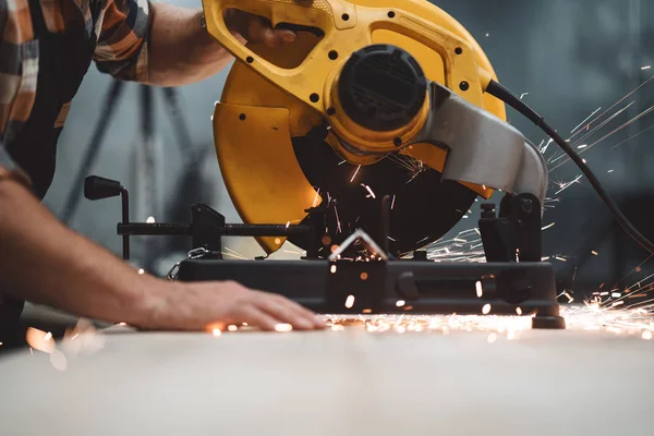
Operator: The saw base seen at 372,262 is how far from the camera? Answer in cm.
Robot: About 82.7 cm.
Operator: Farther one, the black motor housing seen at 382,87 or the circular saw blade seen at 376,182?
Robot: The circular saw blade is further.
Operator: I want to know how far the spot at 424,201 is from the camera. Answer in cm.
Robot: Estimated at 98.3 cm.
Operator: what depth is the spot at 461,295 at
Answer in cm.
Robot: Around 83.3 cm.
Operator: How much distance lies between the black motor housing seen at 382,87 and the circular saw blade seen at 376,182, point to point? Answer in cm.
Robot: Straight line: 16.4 cm.
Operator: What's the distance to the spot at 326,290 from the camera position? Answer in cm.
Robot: That's 82.4 cm.
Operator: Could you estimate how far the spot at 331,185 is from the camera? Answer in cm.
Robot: I'd say 97.5 cm.
